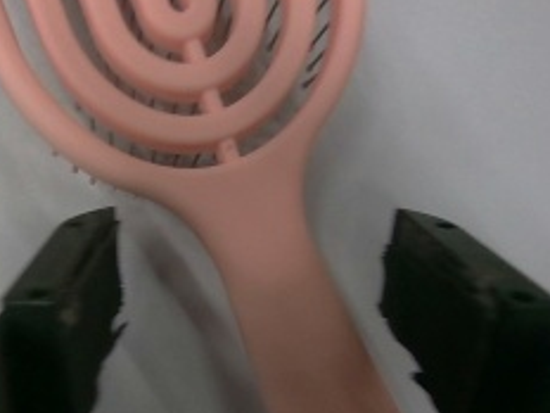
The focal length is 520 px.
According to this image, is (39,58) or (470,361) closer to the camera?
(470,361)

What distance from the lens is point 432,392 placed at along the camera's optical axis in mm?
84

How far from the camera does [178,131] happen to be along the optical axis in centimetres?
9.3

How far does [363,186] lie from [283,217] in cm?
3.8

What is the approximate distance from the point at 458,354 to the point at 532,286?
0.53 inches

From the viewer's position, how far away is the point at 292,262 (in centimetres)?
9.9

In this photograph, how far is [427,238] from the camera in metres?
0.09

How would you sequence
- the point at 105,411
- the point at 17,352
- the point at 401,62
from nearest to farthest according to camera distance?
the point at 17,352
the point at 105,411
the point at 401,62

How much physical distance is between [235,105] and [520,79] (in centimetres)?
9.0

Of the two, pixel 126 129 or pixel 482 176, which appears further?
pixel 482 176

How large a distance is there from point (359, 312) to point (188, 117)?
0.06 metres

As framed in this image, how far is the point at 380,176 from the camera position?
133mm

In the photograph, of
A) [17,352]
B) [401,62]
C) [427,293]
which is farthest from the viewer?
[401,62]

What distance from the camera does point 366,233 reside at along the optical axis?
0.13 meters

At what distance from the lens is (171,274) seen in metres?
0.12

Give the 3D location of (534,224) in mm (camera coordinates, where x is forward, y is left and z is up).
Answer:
(143, -66, -5)

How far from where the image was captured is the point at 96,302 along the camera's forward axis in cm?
7.3

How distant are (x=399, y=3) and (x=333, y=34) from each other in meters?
0.05

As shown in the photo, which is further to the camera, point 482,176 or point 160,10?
point 482,176

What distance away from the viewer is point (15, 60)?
8.2 cm

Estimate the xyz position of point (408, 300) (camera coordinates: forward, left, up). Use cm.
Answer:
(9.1, -2.2, -1.6)

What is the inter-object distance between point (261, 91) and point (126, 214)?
0.139 ft

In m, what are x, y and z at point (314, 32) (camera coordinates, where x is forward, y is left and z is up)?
(0.100, -0.007, 0.033)
